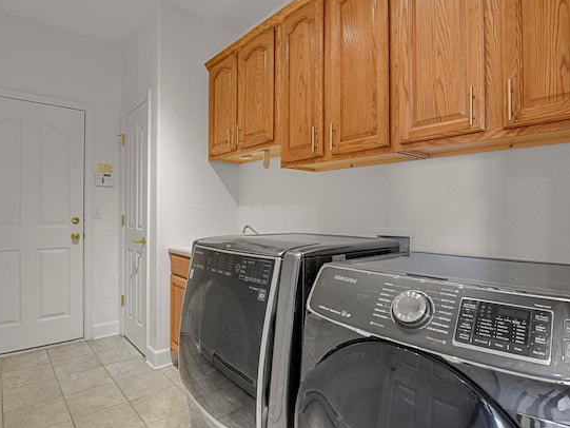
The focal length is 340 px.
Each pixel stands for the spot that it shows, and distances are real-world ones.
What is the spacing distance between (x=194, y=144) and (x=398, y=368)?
2.34 m

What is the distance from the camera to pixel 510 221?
1433 millimetres

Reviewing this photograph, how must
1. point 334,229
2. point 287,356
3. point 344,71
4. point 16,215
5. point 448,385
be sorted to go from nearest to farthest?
point 448,385
point 287,356
point 344,71
point 334,229
point 16,215

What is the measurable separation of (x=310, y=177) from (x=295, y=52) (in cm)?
76

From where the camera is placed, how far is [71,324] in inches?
115

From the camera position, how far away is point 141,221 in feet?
8.84

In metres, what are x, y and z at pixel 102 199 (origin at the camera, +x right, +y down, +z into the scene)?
(-1.69, -0.13, 3.08)

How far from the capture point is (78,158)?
9.69ft

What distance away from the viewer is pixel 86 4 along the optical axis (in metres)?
2.53

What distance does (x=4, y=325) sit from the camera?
2.62m

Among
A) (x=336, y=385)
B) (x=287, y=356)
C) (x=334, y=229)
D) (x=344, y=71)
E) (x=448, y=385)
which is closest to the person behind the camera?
(x=448, y=385)

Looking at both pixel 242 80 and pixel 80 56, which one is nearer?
pixel 242 80

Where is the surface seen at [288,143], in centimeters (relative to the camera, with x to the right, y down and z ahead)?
(2, -41, 199)

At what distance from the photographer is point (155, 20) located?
257 centimetres

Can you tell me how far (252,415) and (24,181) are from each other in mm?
2701

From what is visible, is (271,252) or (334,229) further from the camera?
(334,229)

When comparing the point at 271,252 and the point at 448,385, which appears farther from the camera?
the point at 271,252

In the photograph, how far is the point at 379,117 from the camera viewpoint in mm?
1552

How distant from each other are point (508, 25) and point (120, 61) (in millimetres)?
3155

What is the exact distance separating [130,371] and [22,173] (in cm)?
181

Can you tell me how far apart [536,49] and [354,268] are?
36.9 inches

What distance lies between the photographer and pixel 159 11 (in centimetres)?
251

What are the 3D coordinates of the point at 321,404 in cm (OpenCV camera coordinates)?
(10, 51, 91)
